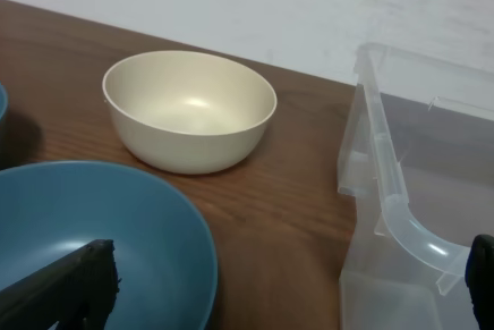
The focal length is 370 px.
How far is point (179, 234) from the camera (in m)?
0.252
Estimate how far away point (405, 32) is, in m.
0.558
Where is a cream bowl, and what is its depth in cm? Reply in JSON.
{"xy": [193, 103], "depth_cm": 43.9}
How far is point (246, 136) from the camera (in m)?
0.339
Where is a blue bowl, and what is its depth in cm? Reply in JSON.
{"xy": [8, 221], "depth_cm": 24.1}
